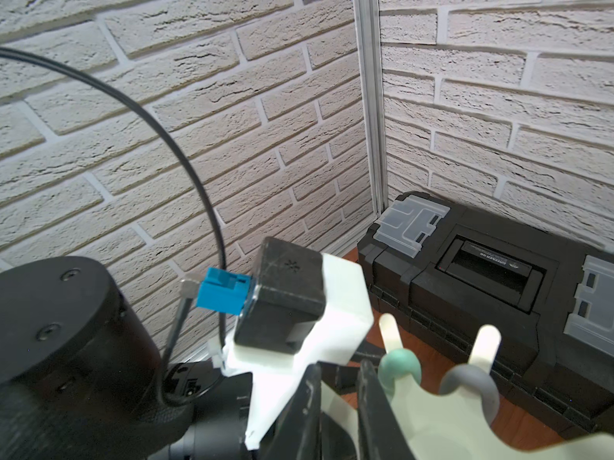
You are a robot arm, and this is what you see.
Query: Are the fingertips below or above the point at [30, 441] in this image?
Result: above
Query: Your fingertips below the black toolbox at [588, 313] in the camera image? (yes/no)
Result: yes
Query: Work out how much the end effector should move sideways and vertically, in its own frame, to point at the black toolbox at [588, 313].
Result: right by 29.2 cm and down by 13.4 cm
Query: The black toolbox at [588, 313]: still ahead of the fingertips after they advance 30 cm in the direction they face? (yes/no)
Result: no
